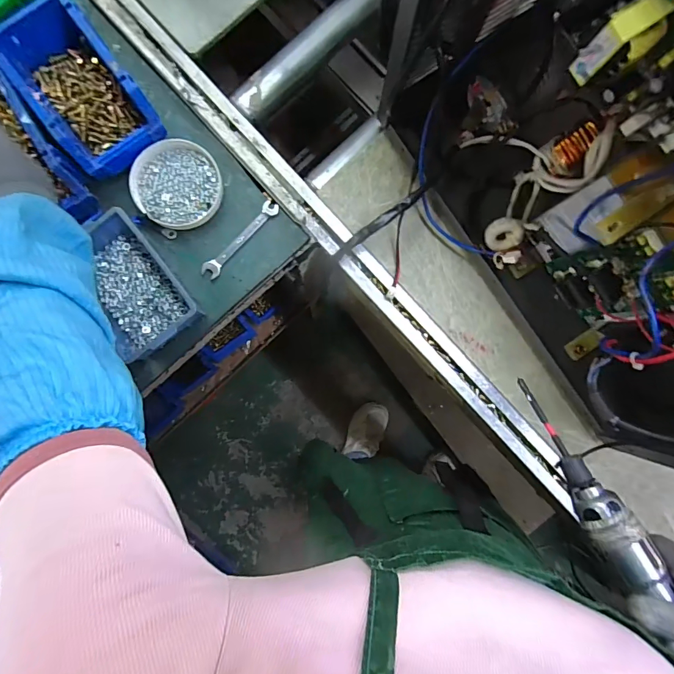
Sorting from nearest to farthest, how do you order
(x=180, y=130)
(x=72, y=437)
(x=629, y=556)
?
(x=72, y=437) → (x=629, y=556) → (x=180, y=130)

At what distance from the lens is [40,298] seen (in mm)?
303

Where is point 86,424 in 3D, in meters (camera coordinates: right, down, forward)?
(-0.152, 0.053, 0.243)

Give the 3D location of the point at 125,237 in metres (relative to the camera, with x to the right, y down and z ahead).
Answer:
(-0.254, -0.120, 0.481)

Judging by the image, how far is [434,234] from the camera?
1.698 feet

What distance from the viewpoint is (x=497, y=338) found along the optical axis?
516mm

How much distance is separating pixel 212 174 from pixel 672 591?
0.600 m

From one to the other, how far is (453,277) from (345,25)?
376mm

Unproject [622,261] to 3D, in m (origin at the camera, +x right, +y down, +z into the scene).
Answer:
(0.262, -0.069, 0.368)

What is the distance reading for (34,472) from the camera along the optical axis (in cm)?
21.8

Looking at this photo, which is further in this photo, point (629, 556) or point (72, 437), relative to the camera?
point (629, 556)

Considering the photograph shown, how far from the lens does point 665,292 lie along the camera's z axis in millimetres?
349

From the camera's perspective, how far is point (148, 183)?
0.489 meters

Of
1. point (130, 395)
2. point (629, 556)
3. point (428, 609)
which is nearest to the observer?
point (428, 609)

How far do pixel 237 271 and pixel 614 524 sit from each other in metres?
0.456

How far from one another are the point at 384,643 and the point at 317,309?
960mm

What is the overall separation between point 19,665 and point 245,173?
47.6cm

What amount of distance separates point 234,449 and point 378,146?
99.1 centimetres

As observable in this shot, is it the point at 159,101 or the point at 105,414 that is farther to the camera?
the point at 159,101

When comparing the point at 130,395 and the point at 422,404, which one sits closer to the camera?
the point at 130,395

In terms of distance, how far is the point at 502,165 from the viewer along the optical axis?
0.533 meters

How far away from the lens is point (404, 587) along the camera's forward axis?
225 mm

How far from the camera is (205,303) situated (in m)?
0.494
